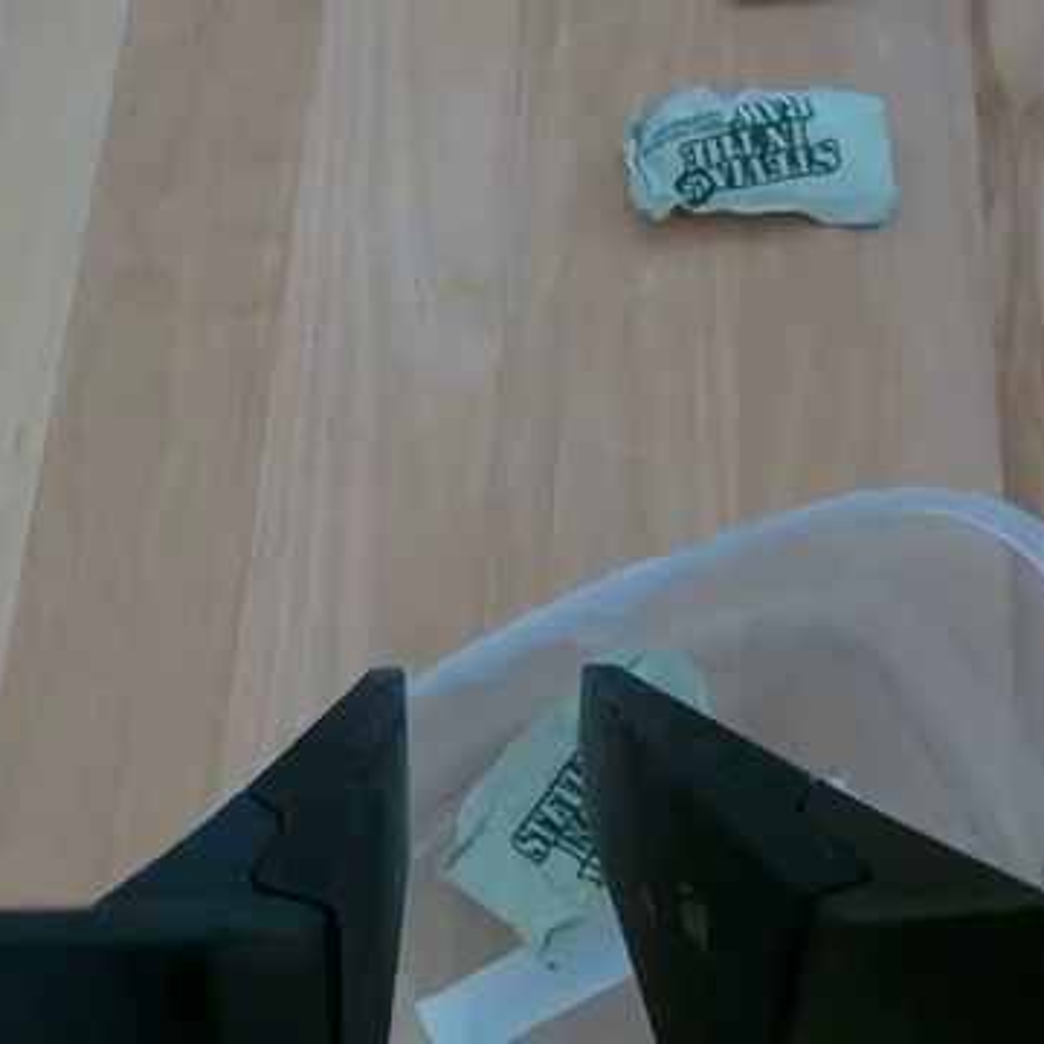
Give me the depth of the pale green sachet seen at (x=761, y=149). [cm] Round it. Digits only.
19
Length of the pale green sachet seen at (x=761, y=149) (longest side) (cm)? Round it. Digits only.
5
More than 1 cm wide: is that true of the pale green sachet seen at (x=761, y=149)?
Yes
